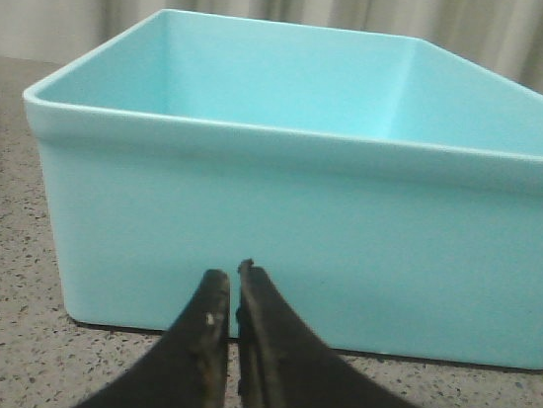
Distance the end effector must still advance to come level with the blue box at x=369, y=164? The blue box is 0.064 m ahead.
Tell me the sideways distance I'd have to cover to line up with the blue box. Looks like 0.049 m to the right.
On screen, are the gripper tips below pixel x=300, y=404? No.
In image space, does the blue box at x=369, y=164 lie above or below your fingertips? In the image, the blue box at x=369, y=164 is above the fingertips.
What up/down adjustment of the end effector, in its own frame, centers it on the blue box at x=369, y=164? Move the gripper 0.020 m up.
